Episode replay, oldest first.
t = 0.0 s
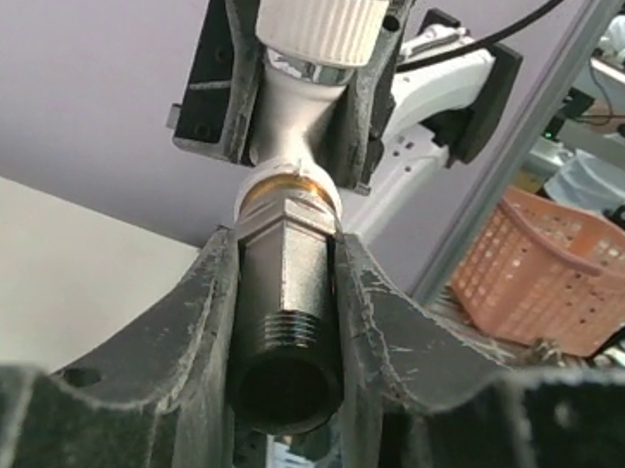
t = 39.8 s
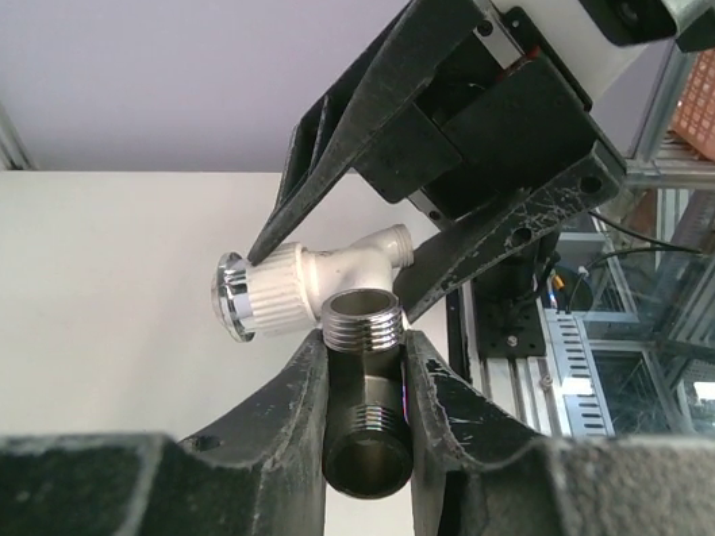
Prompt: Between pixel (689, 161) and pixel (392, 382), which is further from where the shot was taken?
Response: Pixel (689, 161)

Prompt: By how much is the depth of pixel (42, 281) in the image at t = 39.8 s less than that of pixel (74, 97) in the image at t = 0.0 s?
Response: 14.9 cm

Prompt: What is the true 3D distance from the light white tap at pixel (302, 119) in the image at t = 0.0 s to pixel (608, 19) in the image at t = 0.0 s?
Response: 71.0 cm

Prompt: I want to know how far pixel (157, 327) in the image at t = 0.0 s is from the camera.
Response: 9.4 cm

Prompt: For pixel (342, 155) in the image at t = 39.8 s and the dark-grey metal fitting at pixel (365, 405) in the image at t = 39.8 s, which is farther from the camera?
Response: Pixel (342, 155) in the image at t = 39.8 s

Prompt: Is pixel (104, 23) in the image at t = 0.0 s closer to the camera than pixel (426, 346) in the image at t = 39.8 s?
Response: No

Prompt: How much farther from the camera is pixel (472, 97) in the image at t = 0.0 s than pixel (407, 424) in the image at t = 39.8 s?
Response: 46.0 cm

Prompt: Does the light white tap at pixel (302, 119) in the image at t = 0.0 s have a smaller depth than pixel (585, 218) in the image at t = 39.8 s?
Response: Yes

